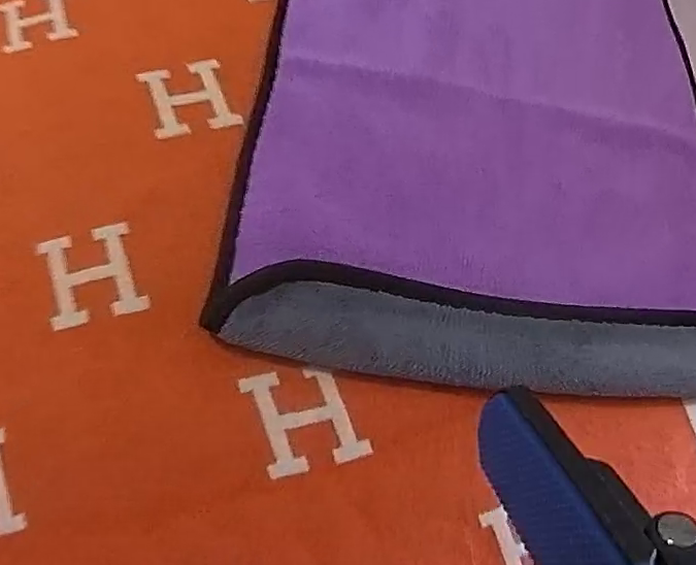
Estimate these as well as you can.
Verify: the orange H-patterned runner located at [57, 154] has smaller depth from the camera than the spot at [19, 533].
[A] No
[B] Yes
A

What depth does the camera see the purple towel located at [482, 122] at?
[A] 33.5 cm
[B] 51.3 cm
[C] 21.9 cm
A

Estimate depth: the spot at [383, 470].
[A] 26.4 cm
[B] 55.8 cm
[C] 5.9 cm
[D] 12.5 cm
A

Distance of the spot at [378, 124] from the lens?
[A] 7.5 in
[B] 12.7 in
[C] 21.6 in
B

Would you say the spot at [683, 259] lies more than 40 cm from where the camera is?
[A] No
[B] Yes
A

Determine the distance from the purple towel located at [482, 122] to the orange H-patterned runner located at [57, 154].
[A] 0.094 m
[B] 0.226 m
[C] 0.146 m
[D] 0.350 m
B

